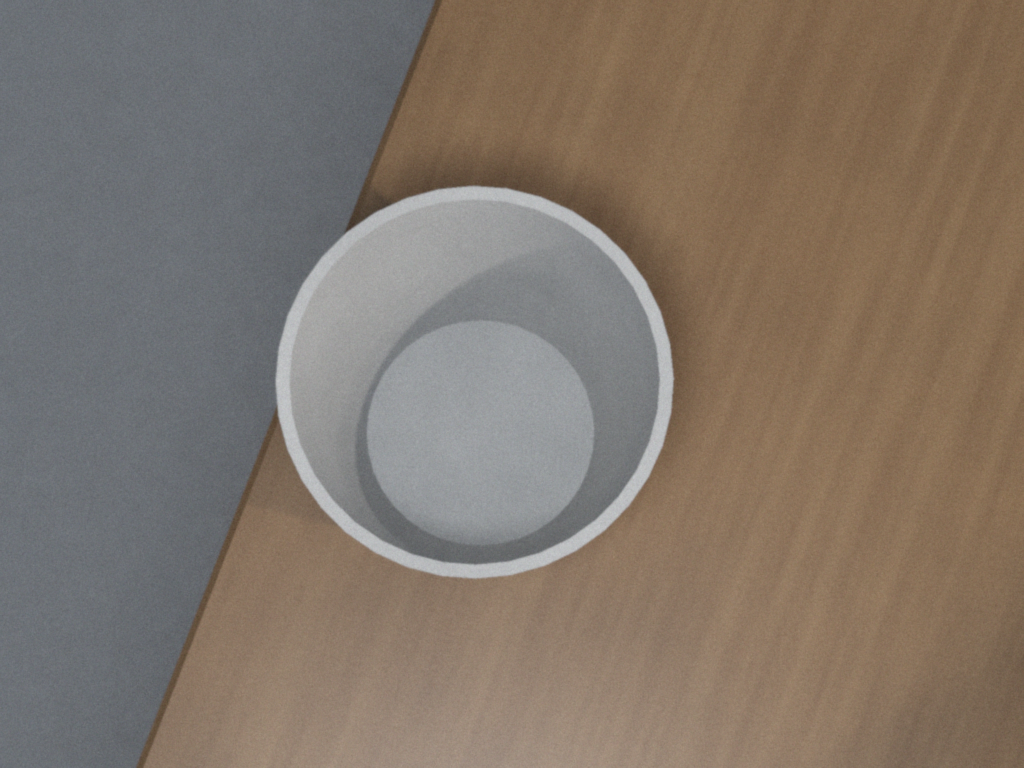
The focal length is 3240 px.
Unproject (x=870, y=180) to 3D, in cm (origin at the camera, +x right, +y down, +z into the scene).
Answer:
(9.0, -5.1, 81.6)

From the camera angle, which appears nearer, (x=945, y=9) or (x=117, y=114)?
(x=945, y=9)

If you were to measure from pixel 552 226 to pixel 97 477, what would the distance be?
0.949m

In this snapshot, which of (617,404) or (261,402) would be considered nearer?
(617,404)

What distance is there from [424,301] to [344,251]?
0.192 feet

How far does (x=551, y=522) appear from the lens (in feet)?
2.598

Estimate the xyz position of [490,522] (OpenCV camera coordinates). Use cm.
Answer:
(-0.5, 3.4, 79.8)

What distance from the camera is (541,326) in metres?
0.798

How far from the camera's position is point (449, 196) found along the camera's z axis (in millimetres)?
732

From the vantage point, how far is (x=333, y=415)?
767 mm

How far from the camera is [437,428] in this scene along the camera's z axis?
80.2 cm

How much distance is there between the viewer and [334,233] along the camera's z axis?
1.676 metres

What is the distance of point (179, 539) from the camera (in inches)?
64.97

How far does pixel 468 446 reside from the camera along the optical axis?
0.801 m

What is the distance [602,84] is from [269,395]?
858 mm

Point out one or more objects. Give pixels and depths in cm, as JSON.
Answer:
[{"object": "cup", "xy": [474, 382], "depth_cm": 80.4}]

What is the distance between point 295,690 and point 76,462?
879 mm
